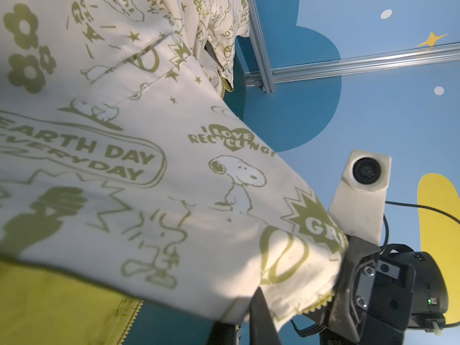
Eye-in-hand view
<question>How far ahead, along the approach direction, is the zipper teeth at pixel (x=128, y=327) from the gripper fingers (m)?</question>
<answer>about 0.082 metres</answer>
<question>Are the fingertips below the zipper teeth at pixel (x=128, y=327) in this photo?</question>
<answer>no</answer>
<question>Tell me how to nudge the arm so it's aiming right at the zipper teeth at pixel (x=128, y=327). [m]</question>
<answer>left by 0.119 metres and down by 0.160 metres</answer>
